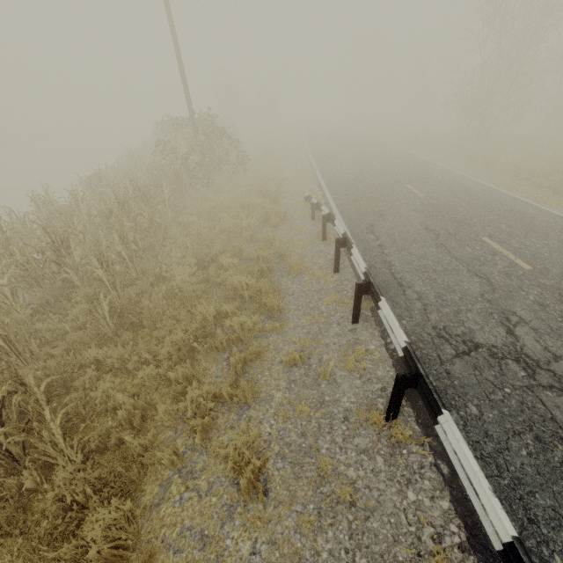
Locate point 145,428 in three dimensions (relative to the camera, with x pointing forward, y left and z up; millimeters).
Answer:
(4172, 2014, -2184)

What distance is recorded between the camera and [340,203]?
37.6ft

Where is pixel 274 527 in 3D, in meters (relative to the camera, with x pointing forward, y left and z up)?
(3.03, 0.07, -2.65)

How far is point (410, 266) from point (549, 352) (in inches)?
122

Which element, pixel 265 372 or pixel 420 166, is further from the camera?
pixel 420 166

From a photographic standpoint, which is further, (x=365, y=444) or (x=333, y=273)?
(x=333, y=273)

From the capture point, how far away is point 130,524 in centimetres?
322

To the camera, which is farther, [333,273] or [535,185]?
[535,185]

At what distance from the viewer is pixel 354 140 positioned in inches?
1049

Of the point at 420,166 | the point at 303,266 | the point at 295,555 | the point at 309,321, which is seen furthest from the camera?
the point at 420,166

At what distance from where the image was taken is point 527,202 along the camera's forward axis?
10.5 m

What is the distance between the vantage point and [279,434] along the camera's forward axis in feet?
12.7

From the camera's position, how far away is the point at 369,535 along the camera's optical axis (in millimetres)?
2938

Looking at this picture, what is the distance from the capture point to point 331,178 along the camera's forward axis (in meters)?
15.1

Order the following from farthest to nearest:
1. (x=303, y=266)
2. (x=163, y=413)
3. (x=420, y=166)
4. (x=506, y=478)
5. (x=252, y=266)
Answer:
(x=420, y=166), (x=303, y=266), (x=252, y=266), (x=163, y=413), (x=506, y=478)

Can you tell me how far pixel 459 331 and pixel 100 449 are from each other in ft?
19.6

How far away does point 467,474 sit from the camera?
2580mm

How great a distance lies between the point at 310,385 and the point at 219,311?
2572mm

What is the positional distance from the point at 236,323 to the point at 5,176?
101ft

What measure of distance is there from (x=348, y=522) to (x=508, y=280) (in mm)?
5910
